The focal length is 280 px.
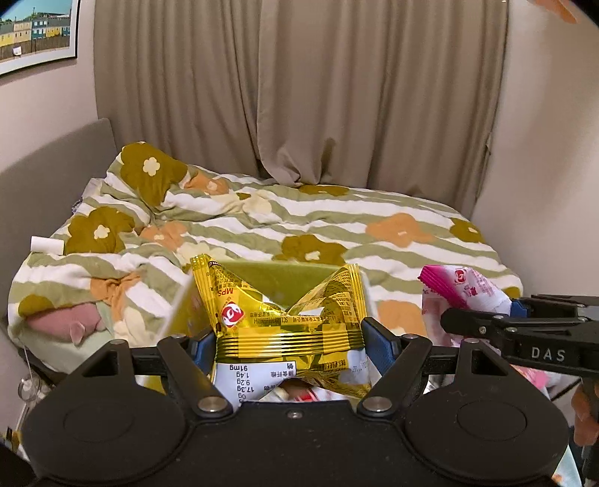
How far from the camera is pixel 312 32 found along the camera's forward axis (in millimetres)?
896

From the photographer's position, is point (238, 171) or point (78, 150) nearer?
point (78, 150)

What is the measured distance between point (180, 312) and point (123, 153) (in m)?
0.940

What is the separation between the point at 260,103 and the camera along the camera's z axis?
3.431 feet

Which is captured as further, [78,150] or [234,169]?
[234,169]

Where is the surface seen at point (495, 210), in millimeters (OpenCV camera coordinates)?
(1007, -246, 1123)

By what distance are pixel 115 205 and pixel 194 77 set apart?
708 mm

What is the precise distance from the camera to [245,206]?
3.421 ft

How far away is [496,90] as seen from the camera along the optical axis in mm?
914

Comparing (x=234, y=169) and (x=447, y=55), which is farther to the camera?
(x=234, y=169)

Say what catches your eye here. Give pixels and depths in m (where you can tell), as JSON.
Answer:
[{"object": "crinkled gold foil snack packet", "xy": [277, 311]}, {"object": "green-striped flowered duvet", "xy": [374, 225], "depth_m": 1.040}]

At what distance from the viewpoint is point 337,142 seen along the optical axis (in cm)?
117.4

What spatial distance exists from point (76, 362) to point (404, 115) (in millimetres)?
1618

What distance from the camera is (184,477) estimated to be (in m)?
0.037

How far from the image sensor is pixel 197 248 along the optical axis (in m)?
0.859

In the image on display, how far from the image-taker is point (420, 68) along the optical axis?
97.6cm

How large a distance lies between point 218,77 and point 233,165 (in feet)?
1.552

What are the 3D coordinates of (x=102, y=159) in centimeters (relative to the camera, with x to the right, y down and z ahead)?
(-96.5, -50.3, 109.8)
